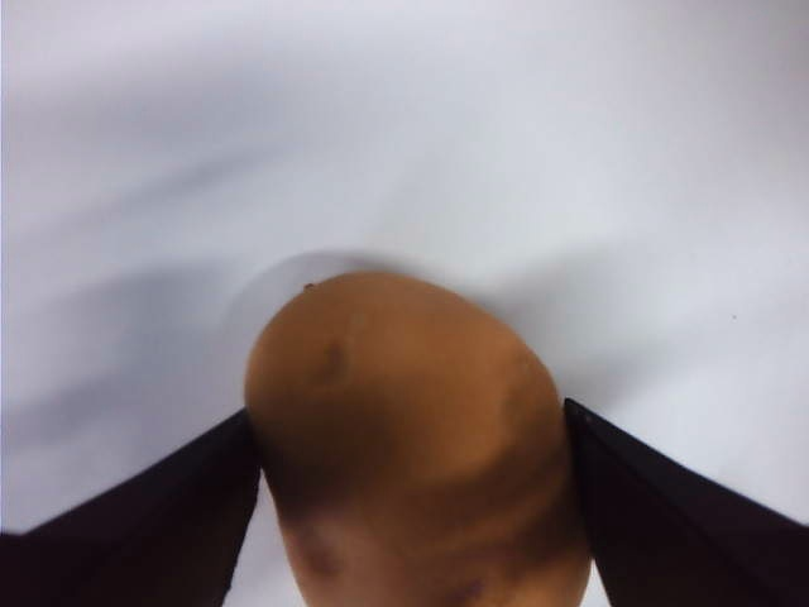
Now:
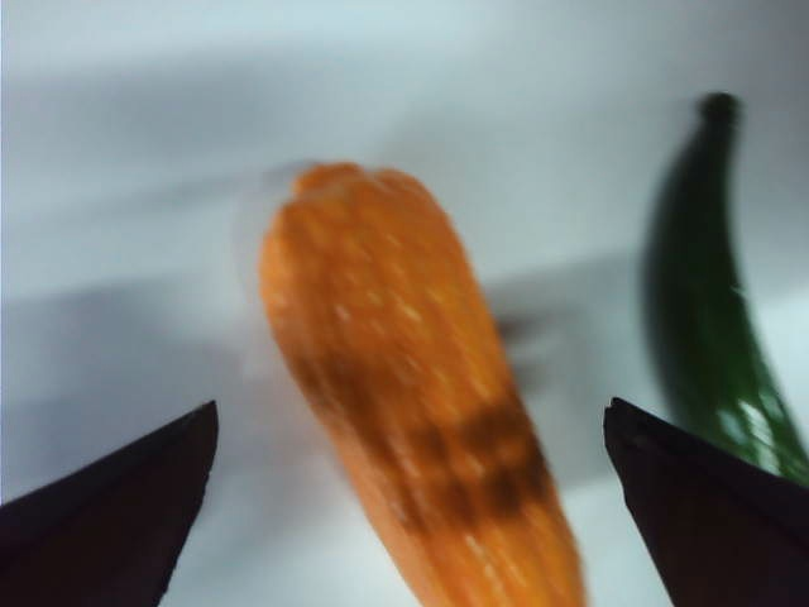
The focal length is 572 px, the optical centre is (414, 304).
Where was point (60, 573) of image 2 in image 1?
on the gripper
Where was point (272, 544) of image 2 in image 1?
out of view
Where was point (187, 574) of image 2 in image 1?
out of view
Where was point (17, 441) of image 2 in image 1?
out of view
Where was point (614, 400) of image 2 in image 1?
on the gripper
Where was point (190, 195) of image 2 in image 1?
out of view
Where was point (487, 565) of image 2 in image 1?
out of view
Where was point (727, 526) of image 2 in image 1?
on the gripper
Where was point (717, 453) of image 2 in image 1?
on the gripper
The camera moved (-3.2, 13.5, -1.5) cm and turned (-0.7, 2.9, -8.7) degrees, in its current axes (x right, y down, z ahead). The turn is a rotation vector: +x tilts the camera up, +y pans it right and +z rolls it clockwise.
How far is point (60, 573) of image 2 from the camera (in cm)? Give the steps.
Match in image 1: it moves with the camera, so can't triangulate
Depth by eye ≈ 8.0 cm
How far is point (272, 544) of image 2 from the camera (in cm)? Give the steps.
Match in image 1: out of view, so can't triangulate
Depth by eye ≈ 16.7 cm
